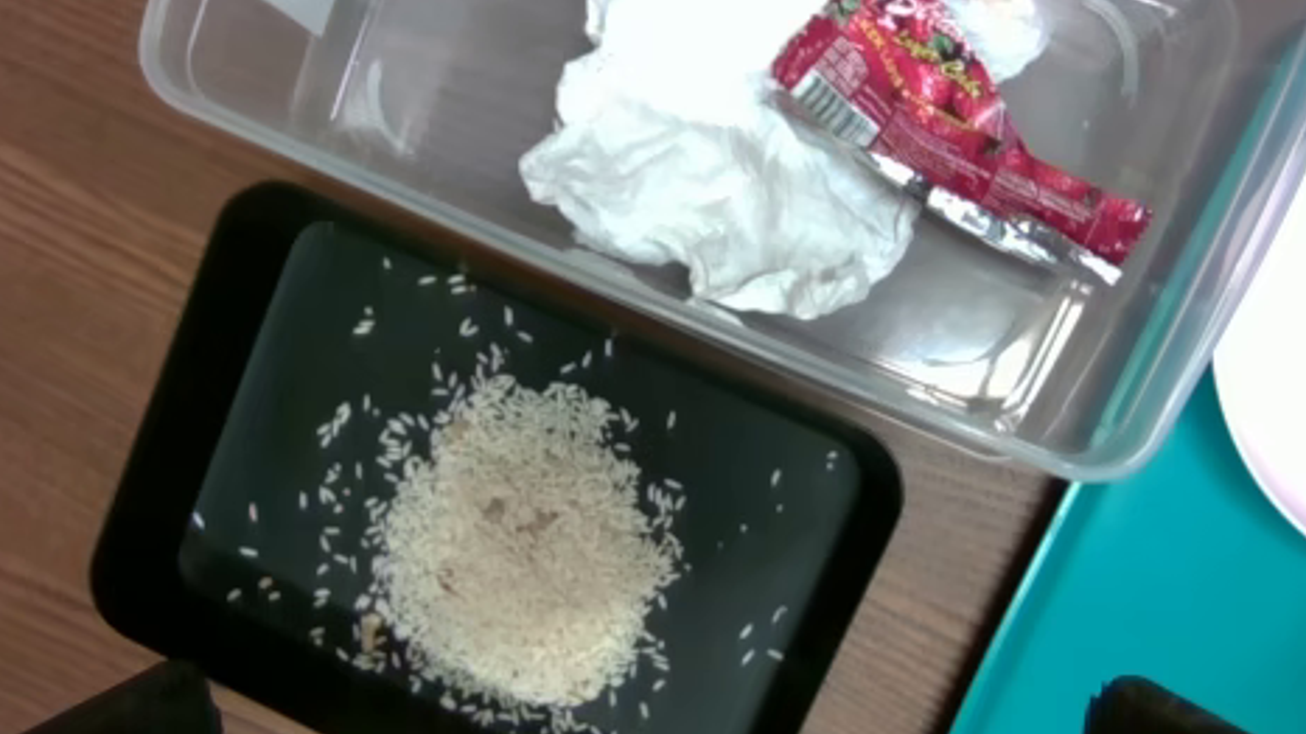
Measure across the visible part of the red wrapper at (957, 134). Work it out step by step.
True size ~ 13.1 cm
Endpoints: (829, 6), (1102, 280)
Size in pixels = sqrt((1102 - 829)**2 + (280 - 6)**2) = 387 px
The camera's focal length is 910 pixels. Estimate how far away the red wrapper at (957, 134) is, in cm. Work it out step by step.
Depth = focal length * true size / size in pixels = 910 * 13.1 / 387 = 30.8 cm
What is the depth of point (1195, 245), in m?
0.298
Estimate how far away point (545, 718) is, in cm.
37.2
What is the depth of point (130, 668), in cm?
39.7
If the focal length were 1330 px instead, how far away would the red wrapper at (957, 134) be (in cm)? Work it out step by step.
Depth = focal length * true size / size in pixels = 1330 * 13.1 / 387 = 45.0 cm
